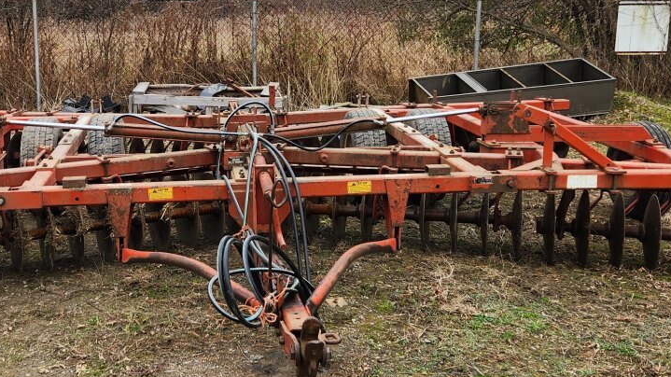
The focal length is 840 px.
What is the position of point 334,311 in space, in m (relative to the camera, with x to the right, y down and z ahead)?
(-0.01, 0.55, 3.84)

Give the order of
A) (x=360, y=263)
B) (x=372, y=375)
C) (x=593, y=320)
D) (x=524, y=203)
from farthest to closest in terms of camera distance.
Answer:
(x=524, y=203) → (x=360, y=263) → (x=593, y=320) → (x=372, y=375)

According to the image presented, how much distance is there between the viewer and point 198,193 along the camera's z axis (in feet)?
12.4

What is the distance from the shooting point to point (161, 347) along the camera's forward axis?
3400mm

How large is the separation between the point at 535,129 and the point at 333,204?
1.26 metres

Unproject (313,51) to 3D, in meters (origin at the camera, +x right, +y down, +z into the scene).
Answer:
(-0.27, -1.64, 10.04)

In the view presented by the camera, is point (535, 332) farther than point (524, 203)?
No

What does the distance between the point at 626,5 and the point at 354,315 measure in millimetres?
8312

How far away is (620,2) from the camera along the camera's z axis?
1099 centimetres

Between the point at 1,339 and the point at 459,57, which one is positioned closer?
the point at 1,339

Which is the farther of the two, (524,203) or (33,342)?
(524,203)

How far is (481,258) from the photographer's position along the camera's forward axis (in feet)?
15.6

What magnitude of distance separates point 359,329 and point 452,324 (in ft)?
1.37

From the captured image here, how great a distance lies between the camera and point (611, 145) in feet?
17.3

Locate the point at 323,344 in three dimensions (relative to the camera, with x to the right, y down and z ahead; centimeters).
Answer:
(-4, 48, 261)

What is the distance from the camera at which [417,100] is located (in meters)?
8.99

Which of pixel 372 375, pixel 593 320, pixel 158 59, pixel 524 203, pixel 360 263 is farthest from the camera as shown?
pixel 158 59

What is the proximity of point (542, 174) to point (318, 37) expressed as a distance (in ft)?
20.3

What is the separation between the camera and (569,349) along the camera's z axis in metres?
3.54

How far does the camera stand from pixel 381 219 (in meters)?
4.98

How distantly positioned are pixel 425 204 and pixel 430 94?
14.2ft

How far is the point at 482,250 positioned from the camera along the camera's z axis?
483 centimetres

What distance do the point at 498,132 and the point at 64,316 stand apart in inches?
98.5
